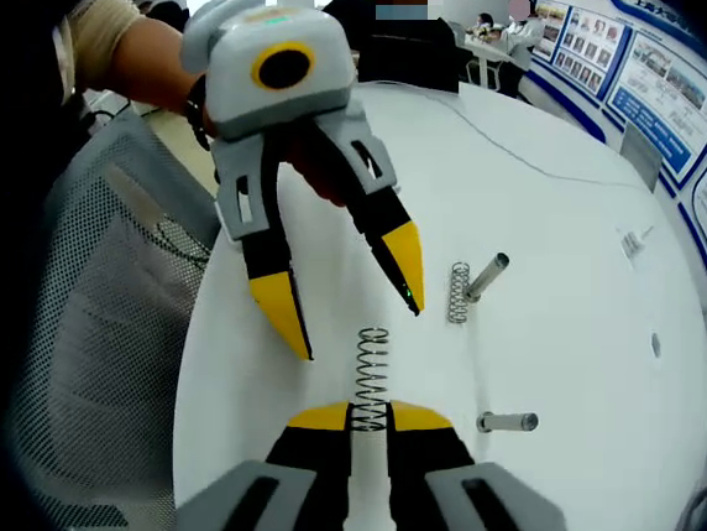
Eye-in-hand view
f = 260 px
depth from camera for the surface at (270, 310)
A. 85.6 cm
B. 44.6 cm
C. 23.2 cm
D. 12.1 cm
D.
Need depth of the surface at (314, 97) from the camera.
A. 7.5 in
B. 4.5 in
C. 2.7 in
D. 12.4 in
B.
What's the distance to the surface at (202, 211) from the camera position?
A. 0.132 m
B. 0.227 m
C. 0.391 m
B.
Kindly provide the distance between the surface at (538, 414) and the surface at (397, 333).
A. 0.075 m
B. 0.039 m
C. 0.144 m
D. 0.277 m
C.
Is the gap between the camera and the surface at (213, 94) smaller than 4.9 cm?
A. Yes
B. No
B.
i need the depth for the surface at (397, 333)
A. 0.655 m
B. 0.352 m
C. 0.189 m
C.
